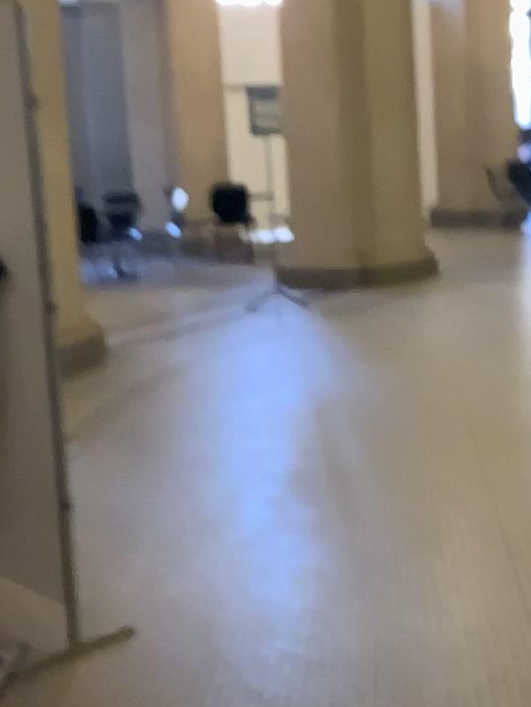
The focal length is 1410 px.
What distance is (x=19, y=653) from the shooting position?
4.23 m

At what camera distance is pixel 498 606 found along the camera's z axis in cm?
427

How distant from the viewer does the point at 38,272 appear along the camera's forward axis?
4.32 metres

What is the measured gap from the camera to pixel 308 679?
3881mm

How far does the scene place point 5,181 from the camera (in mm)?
4175

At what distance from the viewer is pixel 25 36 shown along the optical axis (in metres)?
4.15
